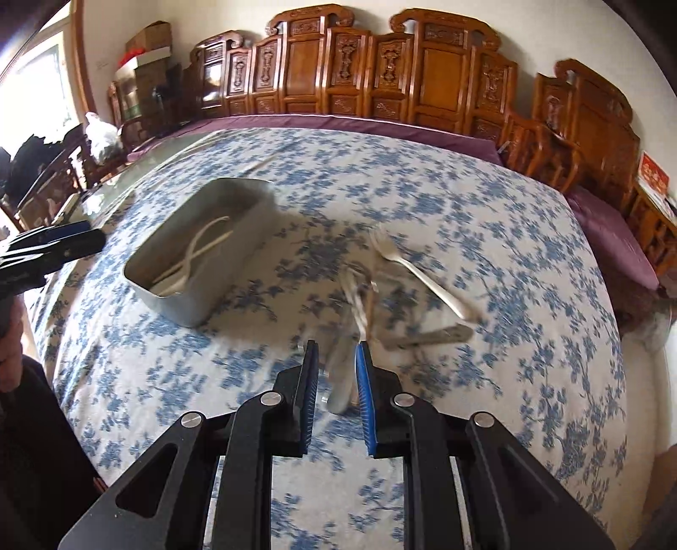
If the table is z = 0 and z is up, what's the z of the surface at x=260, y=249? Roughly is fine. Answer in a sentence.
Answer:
Relative to the table, the height of the surface at x=260, y=249 is 0 cm.
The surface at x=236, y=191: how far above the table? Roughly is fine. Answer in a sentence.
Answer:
Relative to the table, the height of the surface at x=236, y=191 is 3 cm.
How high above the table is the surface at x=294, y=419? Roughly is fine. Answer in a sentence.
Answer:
Relative to the table, the height of the surface at x=294, y=419 is 13 cm.
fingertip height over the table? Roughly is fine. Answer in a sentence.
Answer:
The tool tip's height over the table is 9 cm.
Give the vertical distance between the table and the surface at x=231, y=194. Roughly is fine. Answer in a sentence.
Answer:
Measured up from the table, the surface at x=231, y=194 is at 3 cm.
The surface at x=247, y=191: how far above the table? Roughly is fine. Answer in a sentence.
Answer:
Measured up from the table, the surface at x=247, y=191 is at 3 cm.
